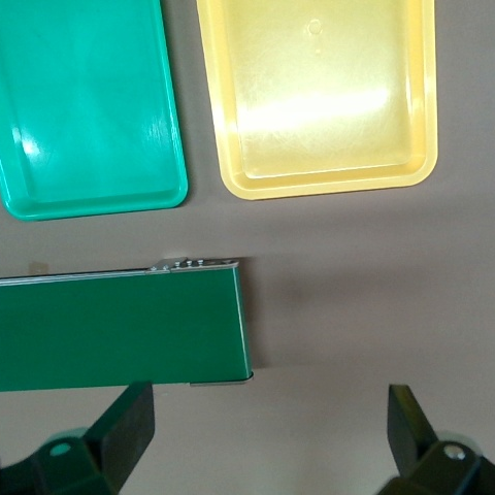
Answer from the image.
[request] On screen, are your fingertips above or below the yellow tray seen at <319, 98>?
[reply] Below.
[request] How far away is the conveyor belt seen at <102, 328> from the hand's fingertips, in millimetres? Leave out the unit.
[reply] 423
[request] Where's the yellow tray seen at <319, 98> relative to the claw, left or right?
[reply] right
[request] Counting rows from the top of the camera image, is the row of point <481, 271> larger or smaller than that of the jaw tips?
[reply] Smaller.
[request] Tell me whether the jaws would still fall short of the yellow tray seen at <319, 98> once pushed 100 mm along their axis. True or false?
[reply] True.
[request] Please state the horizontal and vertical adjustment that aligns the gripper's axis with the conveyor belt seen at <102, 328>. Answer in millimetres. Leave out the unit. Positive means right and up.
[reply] (-240, -81)
